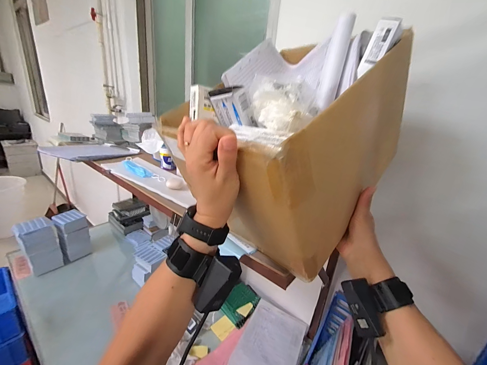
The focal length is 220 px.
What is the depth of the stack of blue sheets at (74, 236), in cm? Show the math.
Endpoints: (66, 211), (81, 258)
Actual size ≈ 26.9 cm
Size in the image = √((81 − 66)² + (258 − 211)²) = 49 px
Depth = focal length × actual size / size in the image = 220 × 26.9 / 49 = 120.8 cm
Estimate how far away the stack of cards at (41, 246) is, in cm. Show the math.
Endpoints: (31, 219), (48, 272)
Actual size ≈ 27.6 cm
Size in the image = √((48 − 31)² + (272 − 219)²) = 56 px
Depth = focal length × actual size / size in the image = 220 × 27.6 / 56 = 108.4 cm
